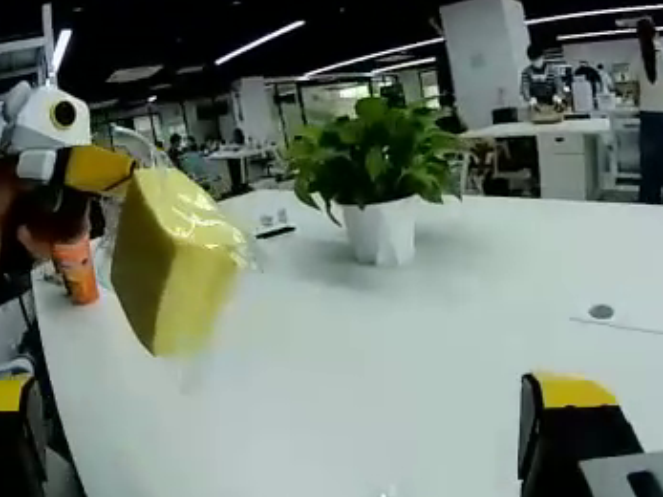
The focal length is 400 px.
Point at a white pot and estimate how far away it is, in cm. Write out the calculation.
Pixel: (379, 230)
Edges: (350, 239), (412, 230)
Apparent span = √((412 − 350)² + (239 − 230)²) = 63 px
Actual span ≈ 12.6 cm
Depth = focal length × actual span / apparent span = 400 × 12.6 / 63 = 80.0 cm
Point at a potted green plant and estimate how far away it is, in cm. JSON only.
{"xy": [375, 159], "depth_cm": 68.2}
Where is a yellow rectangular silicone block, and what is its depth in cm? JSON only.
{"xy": [178, 255], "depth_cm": 18.5}
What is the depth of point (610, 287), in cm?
45.6
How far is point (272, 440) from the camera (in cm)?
36.3
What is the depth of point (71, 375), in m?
0.53
